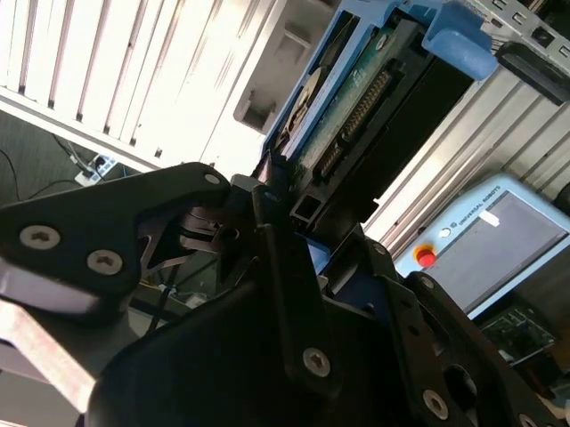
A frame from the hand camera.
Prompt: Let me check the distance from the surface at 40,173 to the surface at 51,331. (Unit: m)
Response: They're about 1.761 meters apart.

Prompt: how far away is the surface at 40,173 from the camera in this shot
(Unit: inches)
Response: Approximately 59.0 inches.

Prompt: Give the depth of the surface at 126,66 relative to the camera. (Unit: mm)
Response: I'd say 474 millimeters.

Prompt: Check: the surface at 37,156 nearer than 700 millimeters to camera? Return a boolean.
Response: False

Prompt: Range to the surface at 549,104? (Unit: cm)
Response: Approximately 49.2 centimeters.

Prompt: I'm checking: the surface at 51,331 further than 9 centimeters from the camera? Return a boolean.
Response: False

